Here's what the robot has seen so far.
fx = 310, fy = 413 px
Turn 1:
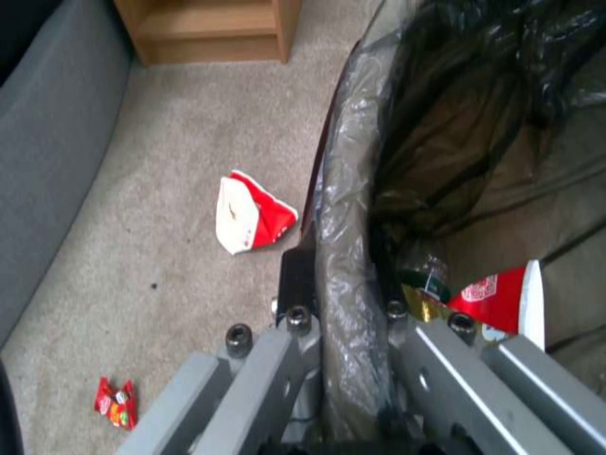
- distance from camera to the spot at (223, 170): 63 cm
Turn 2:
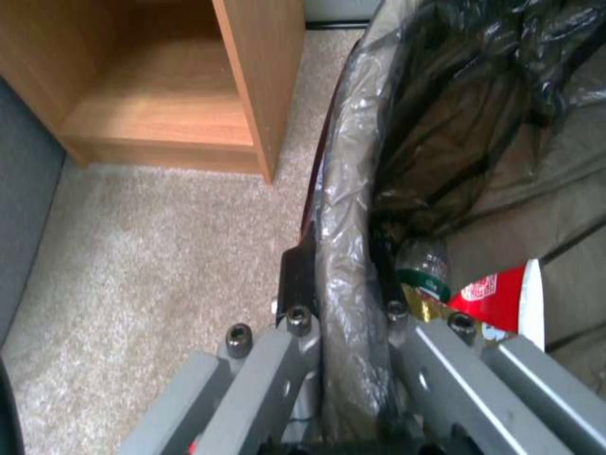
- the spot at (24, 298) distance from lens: 50 cm
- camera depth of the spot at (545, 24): 16 cm
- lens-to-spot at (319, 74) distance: 61 cm
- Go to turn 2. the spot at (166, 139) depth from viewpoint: 51 cm
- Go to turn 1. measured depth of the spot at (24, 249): 52 cm
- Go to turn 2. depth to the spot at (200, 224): 52 cm
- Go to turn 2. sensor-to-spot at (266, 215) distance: 51 cm
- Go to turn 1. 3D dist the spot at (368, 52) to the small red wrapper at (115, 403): 49 cm
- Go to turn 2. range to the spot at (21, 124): 51 cm
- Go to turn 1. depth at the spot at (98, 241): 57 cm
